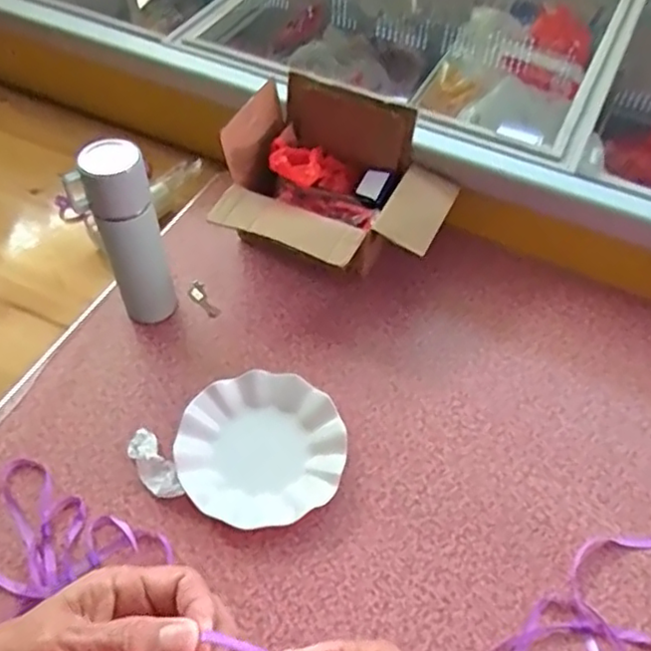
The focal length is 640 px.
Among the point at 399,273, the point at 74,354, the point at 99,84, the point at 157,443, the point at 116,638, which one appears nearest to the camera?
the point at 116,638

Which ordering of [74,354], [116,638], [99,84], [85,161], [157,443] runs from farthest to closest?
1. [99,84]
2. [74,354]
3. [157,443]
4. [85,161]
5. [116,638]

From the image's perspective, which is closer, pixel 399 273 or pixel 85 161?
pixel 85 161

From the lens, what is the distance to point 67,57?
1.08 meters

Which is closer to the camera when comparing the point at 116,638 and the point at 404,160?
the point at 116,638

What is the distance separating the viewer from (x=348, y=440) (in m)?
0.73

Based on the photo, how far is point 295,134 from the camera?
0.88 metres

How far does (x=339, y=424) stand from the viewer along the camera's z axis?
0.73 metres

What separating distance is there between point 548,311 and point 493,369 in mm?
130

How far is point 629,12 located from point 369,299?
689 millimetres

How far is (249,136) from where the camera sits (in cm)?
82.9

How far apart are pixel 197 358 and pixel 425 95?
0.68 meters

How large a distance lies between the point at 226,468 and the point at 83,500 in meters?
0.15

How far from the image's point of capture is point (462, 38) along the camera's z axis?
118.8 cm

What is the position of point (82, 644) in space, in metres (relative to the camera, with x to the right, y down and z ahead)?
(-0.109, 0.143, 0.288)

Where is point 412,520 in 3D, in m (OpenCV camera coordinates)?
(0.093, 0.207, 0.684)

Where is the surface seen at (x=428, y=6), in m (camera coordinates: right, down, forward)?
(0.321, -0.994, 2.000)

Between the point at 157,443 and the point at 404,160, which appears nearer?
the point at 157,443

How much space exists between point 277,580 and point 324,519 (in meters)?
0.08

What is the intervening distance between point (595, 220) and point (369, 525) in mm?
499

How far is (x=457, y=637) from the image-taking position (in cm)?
61.6

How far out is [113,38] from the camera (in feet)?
3.42

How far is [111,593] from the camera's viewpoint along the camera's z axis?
32.0 cm
